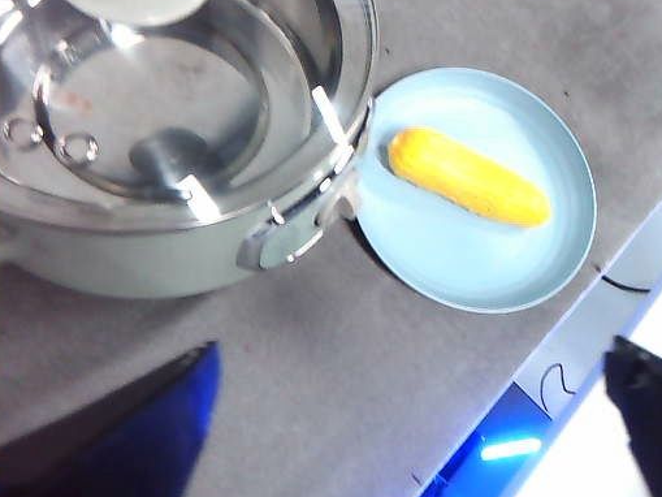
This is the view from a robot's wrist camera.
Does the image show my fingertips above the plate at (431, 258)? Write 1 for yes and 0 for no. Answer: 0
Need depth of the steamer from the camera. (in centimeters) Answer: approximately 28.1 cm
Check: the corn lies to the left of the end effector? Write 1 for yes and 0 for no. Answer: 0
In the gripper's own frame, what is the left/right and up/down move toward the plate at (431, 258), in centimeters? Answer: 1.3 cm to the right, 9.3 cm down
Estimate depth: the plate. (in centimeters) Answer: approximately 43.2 cm
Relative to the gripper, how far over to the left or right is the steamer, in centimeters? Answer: 13.3 cm to the left
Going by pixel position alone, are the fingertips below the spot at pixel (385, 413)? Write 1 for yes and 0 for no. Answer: 0
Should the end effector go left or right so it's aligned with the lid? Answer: left
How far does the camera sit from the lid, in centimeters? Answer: approximately 38.1 cm
